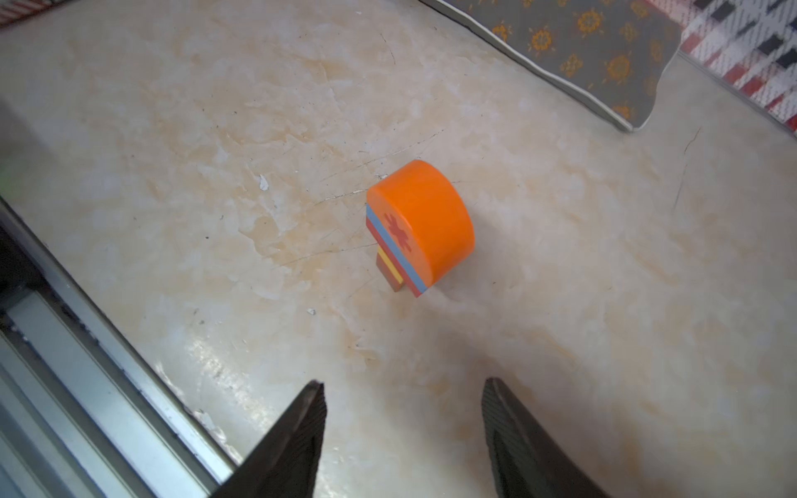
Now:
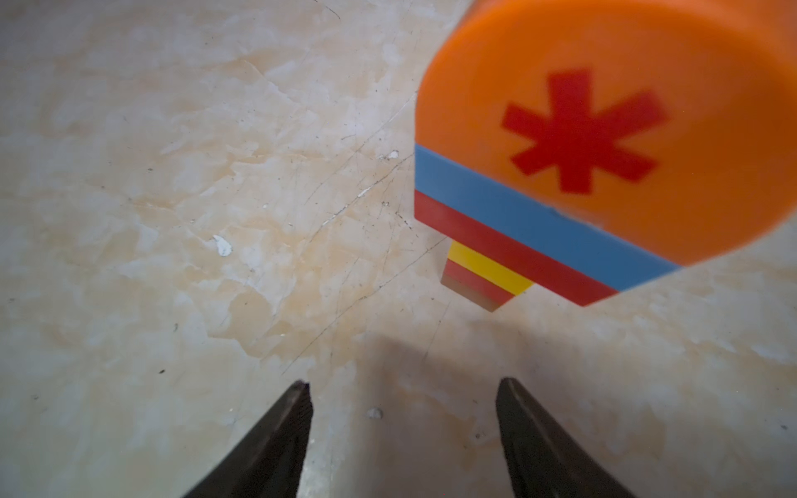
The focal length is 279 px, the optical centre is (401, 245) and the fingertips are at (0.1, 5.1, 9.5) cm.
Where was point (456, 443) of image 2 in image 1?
[344, 343]
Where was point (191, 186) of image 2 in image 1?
[257, 137]
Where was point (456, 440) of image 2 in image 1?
[345, 343]
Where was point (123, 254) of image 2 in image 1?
[204, 159]
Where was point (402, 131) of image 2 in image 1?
[396, 164]
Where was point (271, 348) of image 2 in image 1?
[270, 254]
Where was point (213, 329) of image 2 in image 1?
[242, 228]
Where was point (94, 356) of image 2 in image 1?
[171, 211]
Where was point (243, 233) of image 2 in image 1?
[278, 181]
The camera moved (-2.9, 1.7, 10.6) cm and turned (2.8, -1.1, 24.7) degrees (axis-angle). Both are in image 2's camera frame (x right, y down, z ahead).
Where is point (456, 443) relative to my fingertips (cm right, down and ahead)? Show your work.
In image 1: (344, 343)
Lens distortion: small
Without the rotation = (344, 343) rotated by (-2.8, 1.1, -24.7) degrees = (398, 372)
Shift in y = 372 - 443 = -71 px
Pixels from centre = 372 - 245 = 127 px
Depth = (focal length * move down - pixels from centre * move ahead) / shift = (279 * 1.7 - 127 * 10.6) / (-71) = (474.3 - 1346.2) / (-71) = -871.9 / (-71) = 12.3 cm
Right of the camera: about 2.4 cm
Down from the camera: about 8.1 cm
Offset = (right, down, depth) - fingertips = (2.4, 8.1, 12.3) - (0.1, 5.1, 9.5) = (2.3, 3.0, 2.8) cm
Between the fingers? no
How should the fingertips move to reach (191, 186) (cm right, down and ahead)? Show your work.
In image 1: (257, 137)
Lens distortion: small, but non-square pixels can throw off triangulation
Depth: about 18.6 cm
Right of the camera: about -14.0 cm
Down from the camera: about -3.6 cm
Offset = (right, down, depth) - fingertips = (-14.0, -3.6, 18.6) - (0.1, 5.1, 9.5) = (-14.1, -8.7, 9.1) cm
Between the fingers? no
